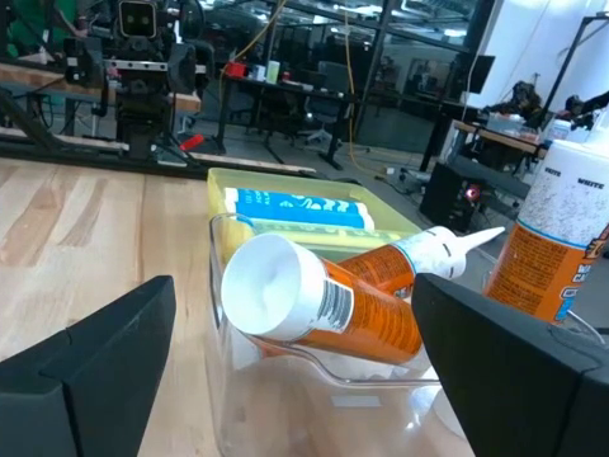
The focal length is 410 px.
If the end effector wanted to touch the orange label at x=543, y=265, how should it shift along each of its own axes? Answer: 16.0 centimetres right / 5.6 centimetres down / 12.9 centimetres forward
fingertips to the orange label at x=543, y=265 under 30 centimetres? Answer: yes
